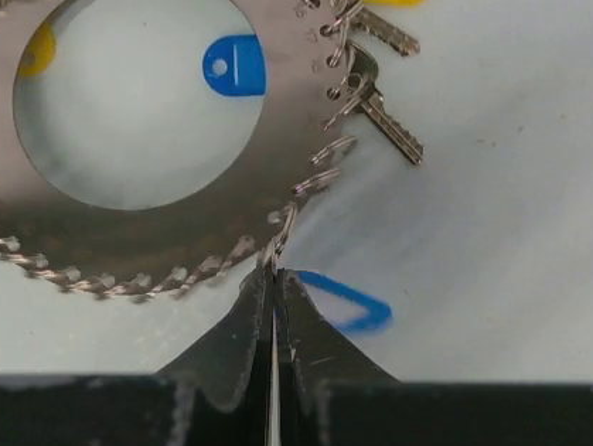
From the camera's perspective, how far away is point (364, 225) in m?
0.209

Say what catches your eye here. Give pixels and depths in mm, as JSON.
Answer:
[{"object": "blue tag", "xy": [344, 303], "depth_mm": 209}]

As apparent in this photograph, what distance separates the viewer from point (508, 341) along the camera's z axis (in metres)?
0.211

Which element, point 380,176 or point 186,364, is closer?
point 186,364

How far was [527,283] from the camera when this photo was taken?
21.2 cm

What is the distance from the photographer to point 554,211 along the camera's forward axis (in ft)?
0.698

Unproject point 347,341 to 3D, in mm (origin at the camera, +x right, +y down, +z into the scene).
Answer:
(9, 20, 95)

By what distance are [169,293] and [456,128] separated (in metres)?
0.125

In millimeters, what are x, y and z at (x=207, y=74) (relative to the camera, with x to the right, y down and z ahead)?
(-33, -55, 203)

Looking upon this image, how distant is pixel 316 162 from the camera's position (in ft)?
0.643

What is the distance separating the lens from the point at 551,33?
0.214 meters

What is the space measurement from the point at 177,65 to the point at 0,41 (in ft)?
0.212

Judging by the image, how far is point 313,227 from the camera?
0.684ft

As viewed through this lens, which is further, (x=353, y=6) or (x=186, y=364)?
(x=353, y=6)

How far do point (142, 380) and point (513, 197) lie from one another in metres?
0.200

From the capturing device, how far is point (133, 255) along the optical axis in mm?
188

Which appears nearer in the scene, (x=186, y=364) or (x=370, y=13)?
(x=186, y=364)

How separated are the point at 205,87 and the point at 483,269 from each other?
0.411ft
